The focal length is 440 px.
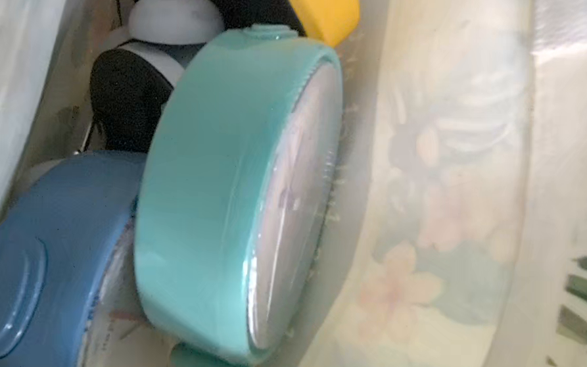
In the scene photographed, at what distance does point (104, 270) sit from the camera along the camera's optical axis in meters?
0.13

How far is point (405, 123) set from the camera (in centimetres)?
19.2

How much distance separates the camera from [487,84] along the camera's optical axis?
0.530 ft

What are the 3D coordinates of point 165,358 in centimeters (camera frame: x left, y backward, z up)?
(5.1, -18.2, -6.5)

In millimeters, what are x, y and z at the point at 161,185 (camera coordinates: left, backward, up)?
(41, -138, 0)

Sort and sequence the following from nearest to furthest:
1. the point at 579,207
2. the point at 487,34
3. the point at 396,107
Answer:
1. the point at 579,207
2. the point at 487,34
3. the point at 396,107

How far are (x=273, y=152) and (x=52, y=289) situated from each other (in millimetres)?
74

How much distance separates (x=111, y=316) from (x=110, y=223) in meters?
0.03

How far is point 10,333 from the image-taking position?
0.13 m

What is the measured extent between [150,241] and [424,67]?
0.13 metres

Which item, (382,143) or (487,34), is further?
(382,143)

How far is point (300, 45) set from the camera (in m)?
0.15

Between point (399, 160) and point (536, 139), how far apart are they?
0.06 metres

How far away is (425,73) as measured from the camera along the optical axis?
184mm

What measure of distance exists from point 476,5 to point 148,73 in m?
0.14

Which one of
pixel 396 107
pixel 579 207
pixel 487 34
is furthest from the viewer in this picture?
pixel 396 107

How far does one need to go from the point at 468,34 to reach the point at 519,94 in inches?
1.23

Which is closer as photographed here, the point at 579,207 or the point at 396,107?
the point at 579,207

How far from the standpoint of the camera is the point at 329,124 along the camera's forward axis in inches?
7.32

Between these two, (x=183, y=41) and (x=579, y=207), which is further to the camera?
(x=183, y=41)

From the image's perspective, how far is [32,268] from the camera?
0.13 meters

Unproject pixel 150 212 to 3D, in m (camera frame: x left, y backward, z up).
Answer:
(0.045, -0.139, -0.008)

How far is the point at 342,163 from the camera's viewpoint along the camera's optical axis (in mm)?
219
